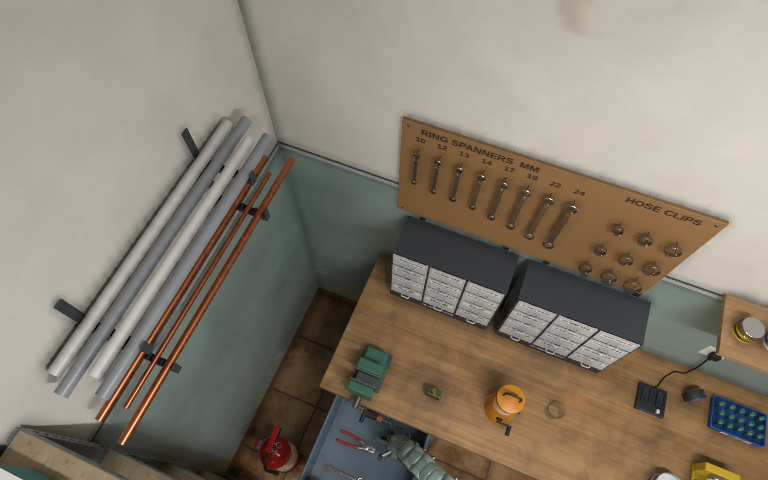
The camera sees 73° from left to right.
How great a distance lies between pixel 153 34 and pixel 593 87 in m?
0.969

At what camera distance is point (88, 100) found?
101.6cm

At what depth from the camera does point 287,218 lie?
224.2 cm

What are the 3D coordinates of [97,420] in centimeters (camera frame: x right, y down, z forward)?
(-78.2, 49.3, 142.7)

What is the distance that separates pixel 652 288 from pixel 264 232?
1.415 metres

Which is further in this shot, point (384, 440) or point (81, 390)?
point (384, 440)

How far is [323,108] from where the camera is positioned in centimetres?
162.5

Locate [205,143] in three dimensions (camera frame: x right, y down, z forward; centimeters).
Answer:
(-49.7, -26.9, 145.5)

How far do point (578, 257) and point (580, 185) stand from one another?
38.6cm

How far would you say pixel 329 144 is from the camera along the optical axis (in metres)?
1.784

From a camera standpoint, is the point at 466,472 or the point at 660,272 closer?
the point at 660,272

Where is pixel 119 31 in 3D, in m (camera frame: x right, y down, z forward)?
(-0.521, -0.411, 1.029)

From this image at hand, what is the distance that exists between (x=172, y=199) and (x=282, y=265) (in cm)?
107.8

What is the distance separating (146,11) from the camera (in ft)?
3.537

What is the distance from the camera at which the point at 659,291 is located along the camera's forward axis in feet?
5.731

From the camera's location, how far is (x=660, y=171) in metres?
1.303

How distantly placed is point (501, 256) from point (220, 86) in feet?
3.581

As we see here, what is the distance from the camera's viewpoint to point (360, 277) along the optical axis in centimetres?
272.6

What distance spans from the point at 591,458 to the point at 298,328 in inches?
66.40

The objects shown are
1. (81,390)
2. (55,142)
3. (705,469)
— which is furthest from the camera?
(705,469)

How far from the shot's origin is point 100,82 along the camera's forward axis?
1029 millimetres

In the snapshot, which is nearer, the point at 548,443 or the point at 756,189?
the point at 756,189

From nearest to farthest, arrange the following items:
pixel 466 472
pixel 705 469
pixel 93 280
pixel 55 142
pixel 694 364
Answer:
pixel 55 142
pixel 93 280
pixel 705 469
pixel 694 364
pixel 466 472
